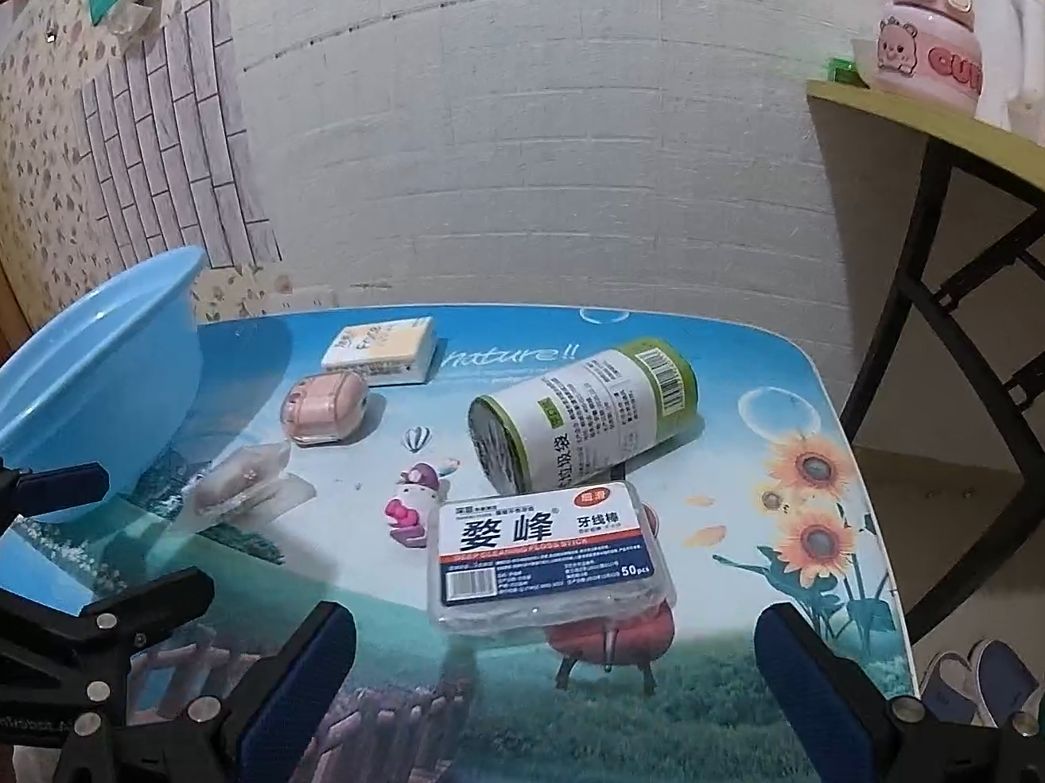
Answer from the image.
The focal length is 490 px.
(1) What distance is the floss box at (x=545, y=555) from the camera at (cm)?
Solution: approx. 16.1 cm
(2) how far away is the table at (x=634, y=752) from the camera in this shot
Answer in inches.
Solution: approx. 5.3 in
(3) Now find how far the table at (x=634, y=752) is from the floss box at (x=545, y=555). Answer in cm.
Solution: approx. 7.3 cm
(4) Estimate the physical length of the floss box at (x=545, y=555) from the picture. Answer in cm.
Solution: approx. 7.9 cm
